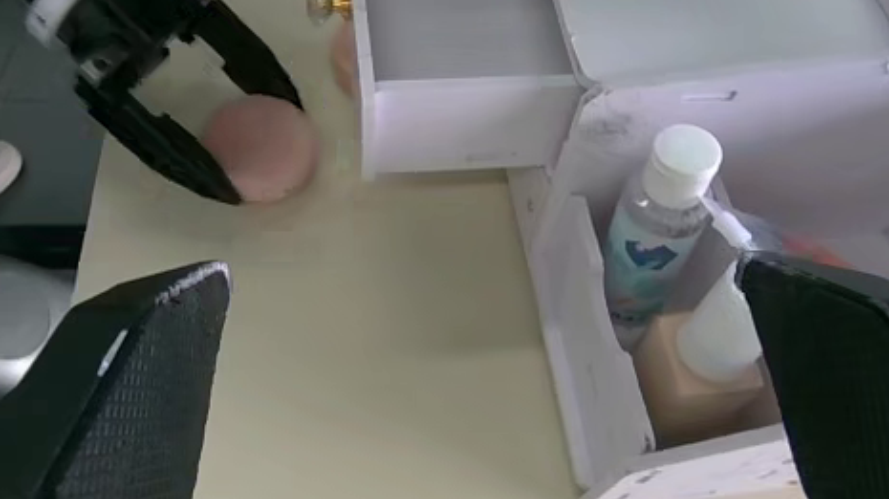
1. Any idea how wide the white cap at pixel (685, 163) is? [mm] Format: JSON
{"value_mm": 21}
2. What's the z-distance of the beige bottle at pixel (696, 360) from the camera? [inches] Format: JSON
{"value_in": 9.7}
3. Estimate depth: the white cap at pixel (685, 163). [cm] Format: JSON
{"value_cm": 24.6}
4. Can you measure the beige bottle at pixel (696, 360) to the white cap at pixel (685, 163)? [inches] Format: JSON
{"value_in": 2.6}
